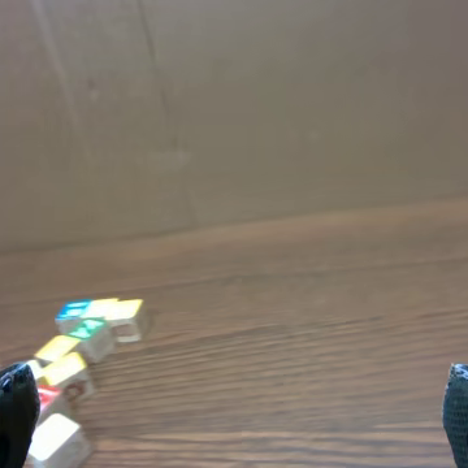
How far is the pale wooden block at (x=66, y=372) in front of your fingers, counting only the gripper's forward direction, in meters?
0.204 m.
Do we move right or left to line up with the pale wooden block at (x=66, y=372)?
Left.
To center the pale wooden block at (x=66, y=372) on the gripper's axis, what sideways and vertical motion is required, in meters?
0.148 m to the left, 0.187 m down.
